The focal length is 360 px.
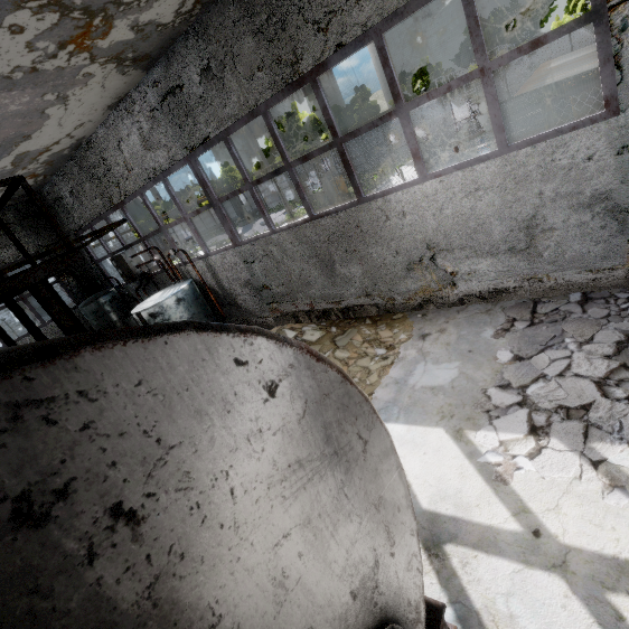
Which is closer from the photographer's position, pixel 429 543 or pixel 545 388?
pixel 429 543

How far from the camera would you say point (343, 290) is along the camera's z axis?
857 cm

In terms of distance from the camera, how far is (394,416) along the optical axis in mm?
5423

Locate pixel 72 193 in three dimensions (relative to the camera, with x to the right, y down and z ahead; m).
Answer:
(-8.22, -4.16, 12.27)

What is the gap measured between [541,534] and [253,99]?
26.1 ft

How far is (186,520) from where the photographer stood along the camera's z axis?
54.5 inches

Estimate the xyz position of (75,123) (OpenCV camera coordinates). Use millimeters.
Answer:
(-5879, -4724, 8823)

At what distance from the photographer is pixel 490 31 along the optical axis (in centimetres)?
3002

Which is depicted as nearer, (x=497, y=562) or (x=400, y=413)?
(x=497, y=562)

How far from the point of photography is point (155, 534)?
1297 mm

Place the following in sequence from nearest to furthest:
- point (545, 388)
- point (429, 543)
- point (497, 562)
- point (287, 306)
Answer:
point (497, 562) → point (429, 543) → point (545, 388) → point (287, 306)

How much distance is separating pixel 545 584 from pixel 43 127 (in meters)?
11.6

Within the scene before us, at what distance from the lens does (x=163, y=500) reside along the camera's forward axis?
4.36 ft

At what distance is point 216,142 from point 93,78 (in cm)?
251

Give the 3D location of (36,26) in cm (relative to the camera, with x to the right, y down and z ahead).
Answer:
(-385, -401, 492)

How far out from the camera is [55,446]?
110 centimetres

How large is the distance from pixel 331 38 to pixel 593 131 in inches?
164

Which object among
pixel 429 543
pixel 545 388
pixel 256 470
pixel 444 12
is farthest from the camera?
pixel 444 12

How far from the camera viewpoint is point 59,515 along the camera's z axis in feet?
3.60

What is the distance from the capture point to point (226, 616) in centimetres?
148

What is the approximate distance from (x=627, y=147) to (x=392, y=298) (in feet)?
15.0

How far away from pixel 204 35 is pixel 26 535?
8.34m

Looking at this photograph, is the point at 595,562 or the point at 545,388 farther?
the point at 545,388
